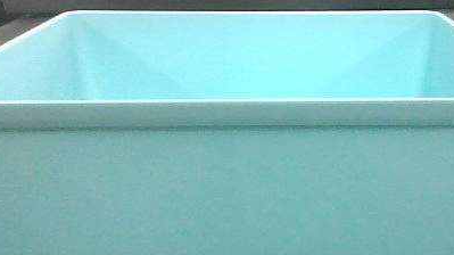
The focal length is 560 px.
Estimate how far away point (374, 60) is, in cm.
49.0
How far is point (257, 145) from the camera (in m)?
0.279
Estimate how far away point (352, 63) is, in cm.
49.0
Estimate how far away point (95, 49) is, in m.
0.492
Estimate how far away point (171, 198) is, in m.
0.291
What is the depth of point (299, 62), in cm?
49.3
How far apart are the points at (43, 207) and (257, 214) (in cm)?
11.2
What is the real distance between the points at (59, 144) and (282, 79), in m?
0.257
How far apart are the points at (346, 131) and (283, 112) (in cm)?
3.2
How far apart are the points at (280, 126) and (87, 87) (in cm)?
28.7
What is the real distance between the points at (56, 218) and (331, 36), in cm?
28.6
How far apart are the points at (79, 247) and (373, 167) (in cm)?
16.4
